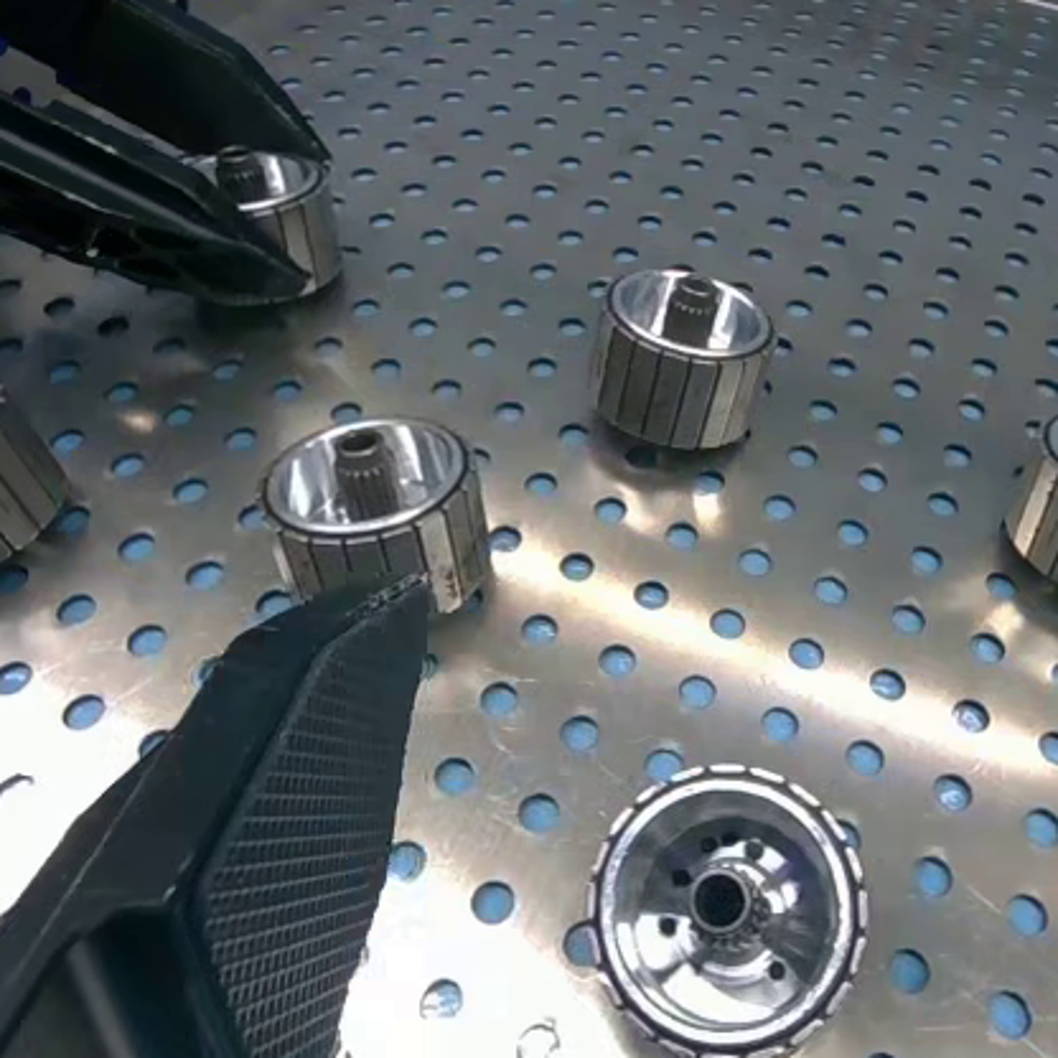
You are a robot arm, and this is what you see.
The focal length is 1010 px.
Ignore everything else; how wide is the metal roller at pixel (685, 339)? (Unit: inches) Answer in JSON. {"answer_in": 1.4}
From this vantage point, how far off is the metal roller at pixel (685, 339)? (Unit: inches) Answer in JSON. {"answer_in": 8.1}
